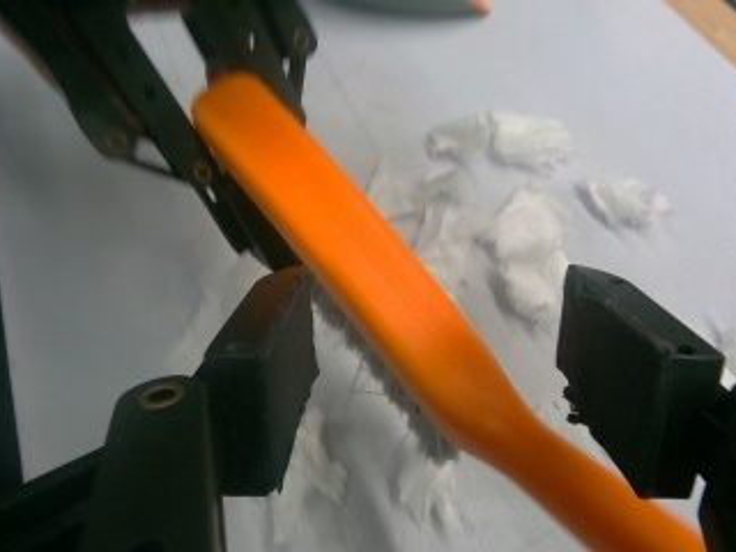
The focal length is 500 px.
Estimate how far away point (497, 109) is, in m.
0.326
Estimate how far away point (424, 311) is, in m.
0.093
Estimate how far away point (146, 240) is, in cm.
24.6
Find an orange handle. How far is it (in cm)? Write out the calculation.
Location: (366, 270)
Endpoints: (396, 375), (461, 313)
Size in the image = √((461 − 396)² + (375 − 313)²) = 90 px
True size ≈ 1.7 cm
Distance from the camera = focal length × true size / size in the image = 500 × 1.7 / 90 = 9.4 cm
